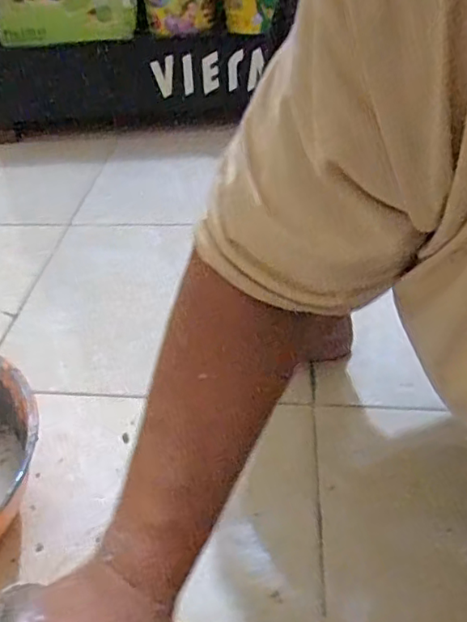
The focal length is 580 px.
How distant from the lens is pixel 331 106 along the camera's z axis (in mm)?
226

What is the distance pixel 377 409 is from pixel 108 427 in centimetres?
29.6

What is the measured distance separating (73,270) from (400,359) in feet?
1.661

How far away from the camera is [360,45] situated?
0.699ft

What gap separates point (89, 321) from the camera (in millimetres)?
787

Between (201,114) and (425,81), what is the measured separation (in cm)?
115.9

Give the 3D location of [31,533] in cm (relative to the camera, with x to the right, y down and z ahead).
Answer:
(-18.7, 20.7, 52.1)

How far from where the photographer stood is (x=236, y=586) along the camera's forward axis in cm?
47.5

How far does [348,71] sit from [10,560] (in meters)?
0.486

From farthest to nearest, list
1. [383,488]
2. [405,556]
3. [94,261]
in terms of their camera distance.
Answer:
[94,261]
[383,488]
[405,556]

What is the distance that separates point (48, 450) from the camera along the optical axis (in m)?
0.589

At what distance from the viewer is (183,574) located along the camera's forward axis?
1.097 feet

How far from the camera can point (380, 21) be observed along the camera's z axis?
0.674 ft

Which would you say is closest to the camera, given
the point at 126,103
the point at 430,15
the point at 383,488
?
the point at 430,15

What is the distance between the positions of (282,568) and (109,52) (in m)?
1.114

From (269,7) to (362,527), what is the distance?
108.7cm

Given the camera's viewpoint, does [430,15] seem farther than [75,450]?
No

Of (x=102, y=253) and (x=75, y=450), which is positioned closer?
(x=75, y=450)

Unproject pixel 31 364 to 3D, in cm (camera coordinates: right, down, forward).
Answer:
(-25.1, 6.6, 69.6)

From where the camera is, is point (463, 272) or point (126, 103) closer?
point (463, 272)

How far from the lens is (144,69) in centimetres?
128.2

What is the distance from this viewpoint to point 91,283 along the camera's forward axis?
0.866 meters

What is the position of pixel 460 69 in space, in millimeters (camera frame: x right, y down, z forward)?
(75, -80, 198)
